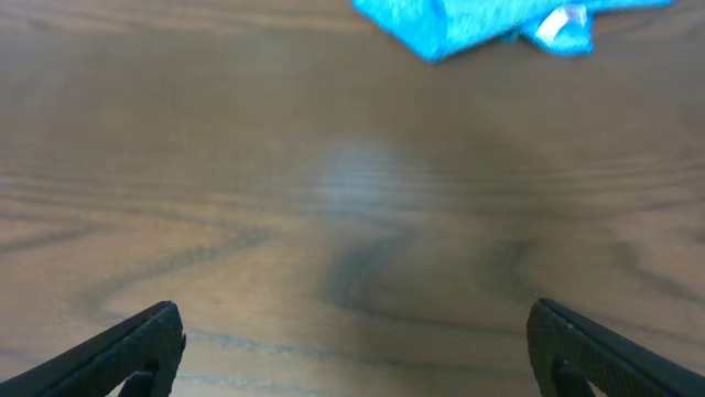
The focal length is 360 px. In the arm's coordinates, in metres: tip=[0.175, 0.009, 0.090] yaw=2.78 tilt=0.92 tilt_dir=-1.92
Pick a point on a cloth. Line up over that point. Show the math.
Cloth: at (442, 27)
Spot straight below the gripper: (352, 357)
Error right in the picture ~ 0.070 m
Error up in the picture ~ 0.234 m
Picture right, in the arm's axes = (cos(yaw), sin(yaw)) = (cos(2.78), sin(2.78)) = (-0.935, 0.354)
Picture up, in the arm's axes = (-sin(yaw), cos(yaw)) = (-0.354, -0.935)
Move = error right * picture right + error up * picture up = 0.070 * (-0.935, 0.354) + 0.234 * (-0.354, -0.935) = (-0.148, -0.194) m
Target = tip + move = (0.175, 0.009) + (-0.148, -0.194) = (0.027, -0.185) m
Length of the move = sqrt((-0.148)**2 + (-0.194)**2) = 0.244 m
Lined up before moving (within 0.02 m)? 0.244 >= 0.02, so no
